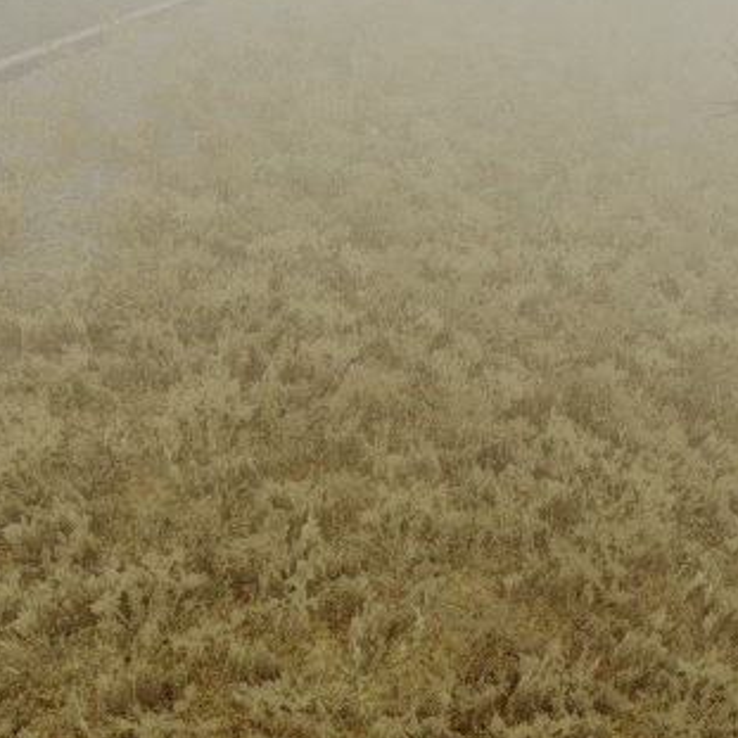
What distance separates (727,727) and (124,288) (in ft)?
18.8

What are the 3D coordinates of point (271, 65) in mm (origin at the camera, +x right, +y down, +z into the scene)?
(-1445, -4877, 12861)

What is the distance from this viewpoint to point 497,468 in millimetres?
6436

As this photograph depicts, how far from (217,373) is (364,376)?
4.19ft

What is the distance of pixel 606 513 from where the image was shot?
18.0 feet

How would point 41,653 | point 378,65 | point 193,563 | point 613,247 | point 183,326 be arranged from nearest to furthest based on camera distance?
point 41,653 < point 193,563 < point 183,326 < point 613,247 < point 378,65

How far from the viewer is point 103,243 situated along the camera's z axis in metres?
8.67

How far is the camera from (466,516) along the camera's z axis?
5305 millimetres

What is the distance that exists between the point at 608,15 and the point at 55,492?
18312 mm

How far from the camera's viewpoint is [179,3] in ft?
51.3

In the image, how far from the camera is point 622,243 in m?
9.20

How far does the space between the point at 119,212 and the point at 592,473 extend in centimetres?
579

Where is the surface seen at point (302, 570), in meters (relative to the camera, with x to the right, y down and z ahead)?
(-0.40, 1.33, 5.17)

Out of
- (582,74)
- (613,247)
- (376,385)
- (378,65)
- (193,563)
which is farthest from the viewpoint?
(582,74)

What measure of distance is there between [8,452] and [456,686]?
11.1 ft

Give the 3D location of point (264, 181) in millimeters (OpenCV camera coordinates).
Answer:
(-1185, -2284, 9758)

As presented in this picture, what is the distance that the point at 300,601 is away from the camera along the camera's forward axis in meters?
4.96

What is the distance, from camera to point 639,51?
17.2 m

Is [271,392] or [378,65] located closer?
[271,392]

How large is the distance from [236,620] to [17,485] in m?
2.01

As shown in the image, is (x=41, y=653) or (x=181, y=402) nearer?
(x=41, y=653)

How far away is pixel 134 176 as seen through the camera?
8.79 metres

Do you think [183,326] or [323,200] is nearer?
[183,326]
